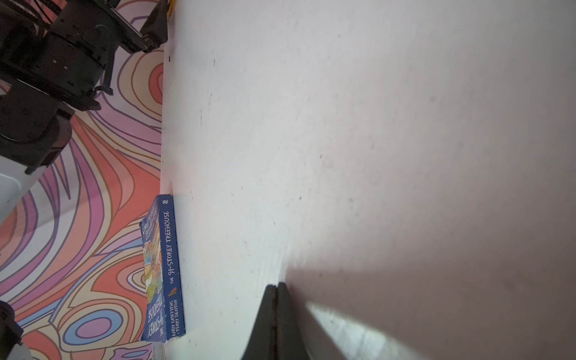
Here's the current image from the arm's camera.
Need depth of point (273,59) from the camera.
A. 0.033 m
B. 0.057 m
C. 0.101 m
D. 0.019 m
C. 0.101 m
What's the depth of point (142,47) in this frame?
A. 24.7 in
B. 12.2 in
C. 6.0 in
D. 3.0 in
B. 12.2 in
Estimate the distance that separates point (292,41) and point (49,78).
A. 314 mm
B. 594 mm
A. 314 mm
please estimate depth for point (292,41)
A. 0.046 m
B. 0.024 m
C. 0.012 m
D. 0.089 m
D. 0.089 m
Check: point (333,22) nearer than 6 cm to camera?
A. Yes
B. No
B. No
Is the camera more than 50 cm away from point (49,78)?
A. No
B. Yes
A. No
